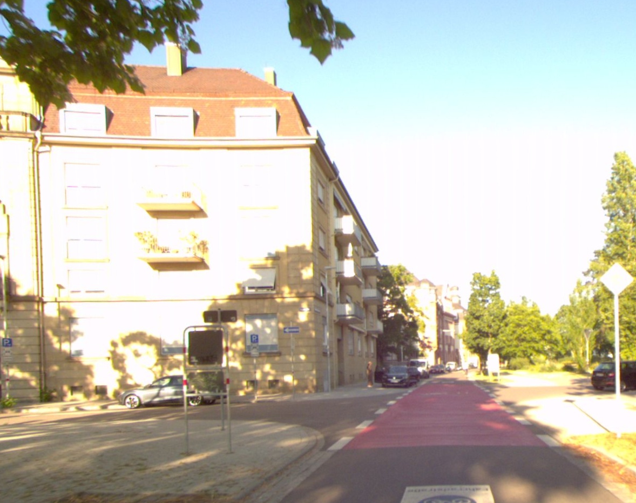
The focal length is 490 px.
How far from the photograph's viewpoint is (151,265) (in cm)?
3014

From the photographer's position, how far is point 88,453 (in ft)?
33.0

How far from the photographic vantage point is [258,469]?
7802mm

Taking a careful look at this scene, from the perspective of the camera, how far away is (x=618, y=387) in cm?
1940

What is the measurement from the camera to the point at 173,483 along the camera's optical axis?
23.1 ft

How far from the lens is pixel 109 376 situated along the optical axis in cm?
2903

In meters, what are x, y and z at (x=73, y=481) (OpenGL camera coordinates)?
(-3.48, -3.36, -7.66)

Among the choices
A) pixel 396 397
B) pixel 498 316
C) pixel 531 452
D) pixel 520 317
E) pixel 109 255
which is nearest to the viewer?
pixel 531 452

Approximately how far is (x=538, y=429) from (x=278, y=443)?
5825mm

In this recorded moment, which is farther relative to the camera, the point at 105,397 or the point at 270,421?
the point at 105,397

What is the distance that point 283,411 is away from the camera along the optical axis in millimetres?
17511

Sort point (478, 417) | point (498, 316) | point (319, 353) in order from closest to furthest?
point (478, 417) → point (319, 353) → point (498, 316)

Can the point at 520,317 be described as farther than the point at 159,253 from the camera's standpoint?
Yes

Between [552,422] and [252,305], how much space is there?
66.3 ft

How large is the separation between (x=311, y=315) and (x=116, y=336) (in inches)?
409

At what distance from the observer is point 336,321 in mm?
33186

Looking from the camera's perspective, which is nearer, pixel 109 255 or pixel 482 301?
pixel 109 255

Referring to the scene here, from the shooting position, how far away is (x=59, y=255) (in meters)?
30.6

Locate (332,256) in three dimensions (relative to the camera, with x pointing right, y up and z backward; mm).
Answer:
(1155, -323, -33384)

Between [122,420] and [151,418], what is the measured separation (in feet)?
3.03

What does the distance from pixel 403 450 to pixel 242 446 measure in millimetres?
3425

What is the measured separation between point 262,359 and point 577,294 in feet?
86.9

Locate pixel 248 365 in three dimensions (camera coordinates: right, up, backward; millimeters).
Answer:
(-3660, -6265, -28168)
